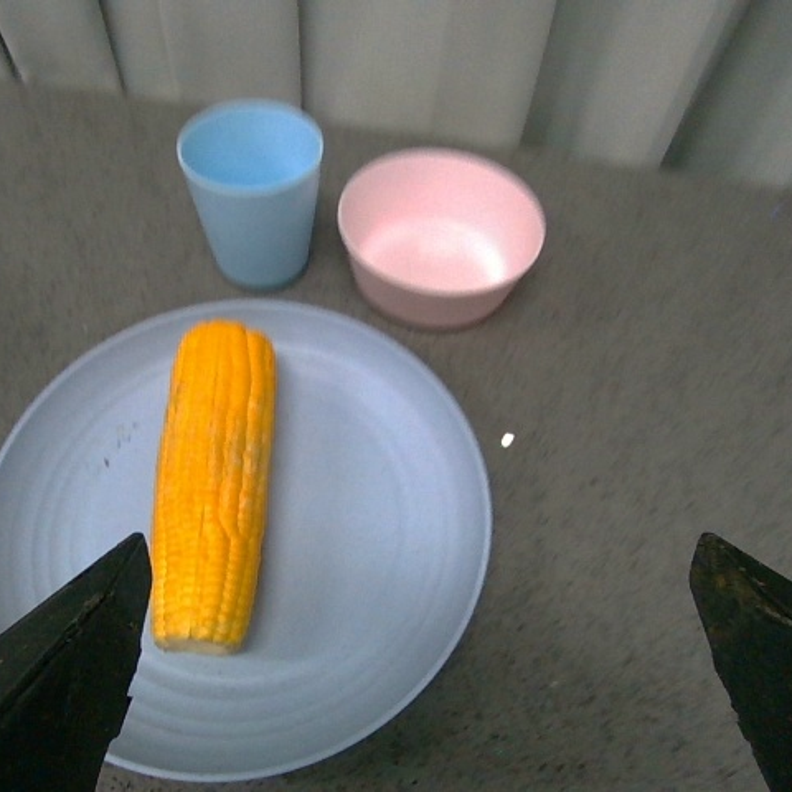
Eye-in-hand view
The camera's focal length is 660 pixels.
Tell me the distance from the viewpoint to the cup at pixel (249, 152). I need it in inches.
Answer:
15.2 in.
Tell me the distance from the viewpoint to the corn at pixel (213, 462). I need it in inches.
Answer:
10.9 in.
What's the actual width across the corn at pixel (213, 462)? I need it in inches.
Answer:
1.8 in.
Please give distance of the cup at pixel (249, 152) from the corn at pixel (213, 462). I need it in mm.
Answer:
204 mm.
